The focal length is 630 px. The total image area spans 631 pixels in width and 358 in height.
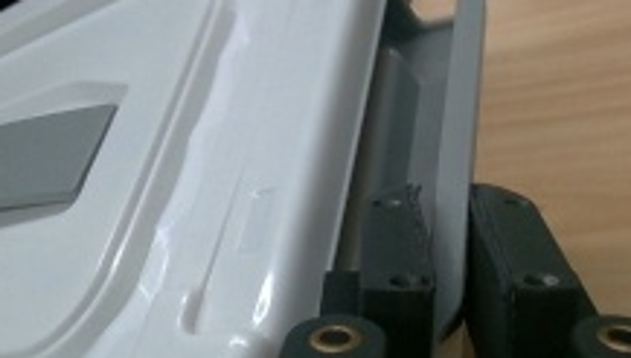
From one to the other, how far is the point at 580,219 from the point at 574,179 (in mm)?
20

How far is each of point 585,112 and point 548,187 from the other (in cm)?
4.1

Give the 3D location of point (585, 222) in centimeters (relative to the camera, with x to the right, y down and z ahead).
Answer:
(9.9, 1.6, 22.0)

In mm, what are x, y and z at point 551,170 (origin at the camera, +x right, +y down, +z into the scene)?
(95, -4, 246)

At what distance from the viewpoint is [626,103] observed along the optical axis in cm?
24.6

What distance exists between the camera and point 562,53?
11.32 inches

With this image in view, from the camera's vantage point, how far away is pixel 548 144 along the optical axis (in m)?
0.256

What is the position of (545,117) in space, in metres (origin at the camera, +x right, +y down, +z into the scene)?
(0.100, -0.027, 0.267)

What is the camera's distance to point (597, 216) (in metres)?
0.219

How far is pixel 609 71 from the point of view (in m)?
0.263

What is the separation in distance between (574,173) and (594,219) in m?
0.026

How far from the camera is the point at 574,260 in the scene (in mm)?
213

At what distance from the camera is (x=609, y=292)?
0.198m

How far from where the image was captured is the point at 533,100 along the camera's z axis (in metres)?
0.278

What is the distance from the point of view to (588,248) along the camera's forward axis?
213 mm
